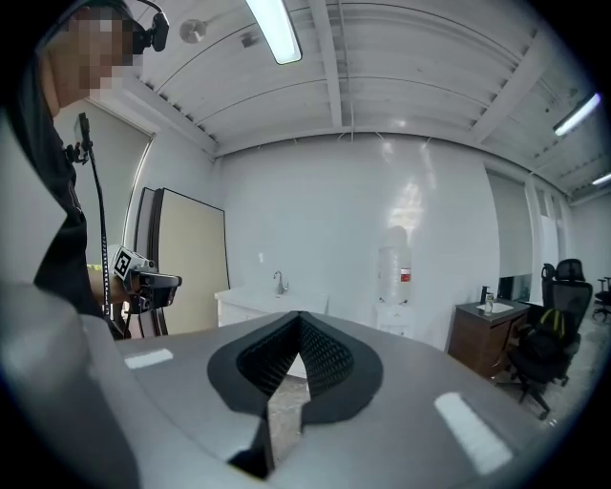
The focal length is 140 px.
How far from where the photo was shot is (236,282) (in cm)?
178.2

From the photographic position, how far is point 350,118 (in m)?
1.369

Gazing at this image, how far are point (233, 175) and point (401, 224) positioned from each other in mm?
2351

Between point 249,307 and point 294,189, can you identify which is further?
point 294,189

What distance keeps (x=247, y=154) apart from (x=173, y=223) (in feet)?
4.891

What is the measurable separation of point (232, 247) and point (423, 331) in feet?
8.317

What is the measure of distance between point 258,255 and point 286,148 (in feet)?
4.907

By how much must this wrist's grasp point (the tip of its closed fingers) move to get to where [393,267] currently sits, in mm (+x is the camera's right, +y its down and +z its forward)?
(709, 157, 859)

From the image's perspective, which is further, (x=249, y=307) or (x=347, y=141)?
(x=347, y=141)

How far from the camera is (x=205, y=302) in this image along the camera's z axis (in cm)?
138.0

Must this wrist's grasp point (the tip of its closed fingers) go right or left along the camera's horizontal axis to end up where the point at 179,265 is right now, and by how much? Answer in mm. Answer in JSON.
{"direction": "left", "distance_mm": 1207}

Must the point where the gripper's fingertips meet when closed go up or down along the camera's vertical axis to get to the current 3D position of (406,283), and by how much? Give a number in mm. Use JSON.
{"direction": "down", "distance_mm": 272}

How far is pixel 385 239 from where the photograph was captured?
4.465 ft

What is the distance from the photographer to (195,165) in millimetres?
1741

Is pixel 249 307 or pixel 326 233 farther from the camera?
pixel 326 233

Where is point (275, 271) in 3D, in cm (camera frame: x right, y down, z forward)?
(-29.6, 37.1, 164.9)

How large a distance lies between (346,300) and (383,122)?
83.19 inches

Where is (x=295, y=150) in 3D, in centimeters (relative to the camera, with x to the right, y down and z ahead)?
(-6.9, -120.5, 175.3)

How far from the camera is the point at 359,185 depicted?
4.881 ft

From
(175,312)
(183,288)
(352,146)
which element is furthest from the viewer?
(352,146)

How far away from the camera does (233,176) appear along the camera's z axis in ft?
6.539

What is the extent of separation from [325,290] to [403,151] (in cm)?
190.8

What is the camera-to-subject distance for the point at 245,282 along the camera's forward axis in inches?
68.60

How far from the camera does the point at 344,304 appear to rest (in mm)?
1404

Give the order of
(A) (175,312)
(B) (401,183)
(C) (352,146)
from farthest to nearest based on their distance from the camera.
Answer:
(C) (352,146) → (B) (401,183) → (A) (175,312)

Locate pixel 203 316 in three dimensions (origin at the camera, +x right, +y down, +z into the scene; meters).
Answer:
(-1.065, 0.844, 1.301)

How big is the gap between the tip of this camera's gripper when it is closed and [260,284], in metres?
1.725
